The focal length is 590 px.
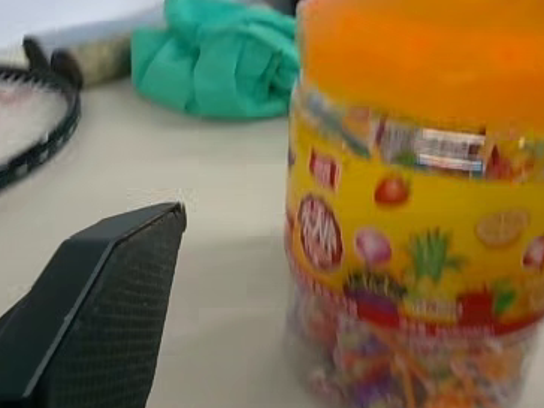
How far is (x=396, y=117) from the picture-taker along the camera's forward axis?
6.59 inches

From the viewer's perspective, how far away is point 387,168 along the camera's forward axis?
6.87 inches

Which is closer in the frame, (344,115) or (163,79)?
(344,115)

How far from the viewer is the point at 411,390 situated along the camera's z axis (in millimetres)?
224

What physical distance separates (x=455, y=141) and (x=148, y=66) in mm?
477

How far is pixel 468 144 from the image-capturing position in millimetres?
163

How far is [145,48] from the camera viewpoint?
603 millimetres

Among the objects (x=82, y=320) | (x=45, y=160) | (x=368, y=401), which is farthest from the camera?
(x=45, y=160)

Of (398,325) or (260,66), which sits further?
(260,66)

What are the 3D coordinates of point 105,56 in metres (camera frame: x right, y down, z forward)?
(-0.173, -0.155, 0.633)

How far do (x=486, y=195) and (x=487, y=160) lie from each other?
0.01 meters

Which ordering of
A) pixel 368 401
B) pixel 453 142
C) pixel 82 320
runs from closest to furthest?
pixel 82 320 → pixel 453 142 → pixel 368 401

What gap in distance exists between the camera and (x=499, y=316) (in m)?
0.20

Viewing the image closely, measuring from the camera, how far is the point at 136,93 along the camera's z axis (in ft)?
2.07

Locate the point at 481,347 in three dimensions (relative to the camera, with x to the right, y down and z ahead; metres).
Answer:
(0.075, 0.052, 0.205)

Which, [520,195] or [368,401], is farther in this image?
[368,401]

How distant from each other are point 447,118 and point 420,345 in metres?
0.09

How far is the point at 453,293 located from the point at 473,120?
6.1 cm

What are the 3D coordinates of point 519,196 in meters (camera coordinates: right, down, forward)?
(0.074, -0.002, 0.170)

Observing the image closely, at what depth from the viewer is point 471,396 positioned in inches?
8.91

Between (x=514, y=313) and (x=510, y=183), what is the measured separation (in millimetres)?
54

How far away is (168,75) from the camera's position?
0.58 m
